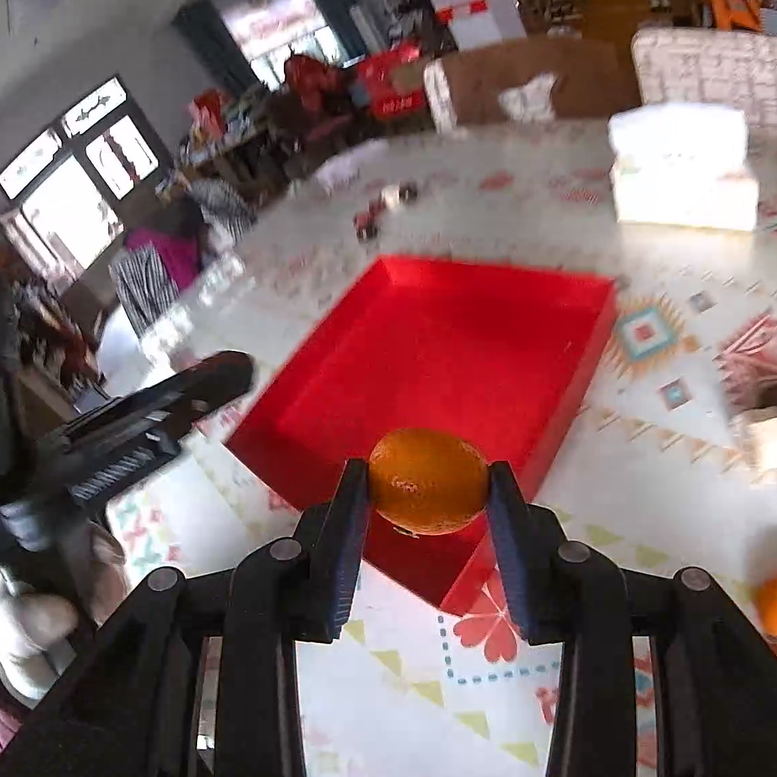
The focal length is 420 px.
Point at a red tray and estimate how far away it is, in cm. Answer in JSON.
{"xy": [481, 353], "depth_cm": 30.9}
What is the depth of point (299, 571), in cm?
7.4
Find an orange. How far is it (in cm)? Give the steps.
Pixel: (428, 478)
Edge pixels: (369, 481), (488, 481)
Apparent size = 488 - 369 = 119 px
Physical size: about 3.3 cm
Depth = focal length * physical size / apparent size = 420 * 3.3 / 119 = 11.6 cm
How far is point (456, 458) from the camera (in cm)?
11.3
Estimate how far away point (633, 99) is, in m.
0.63
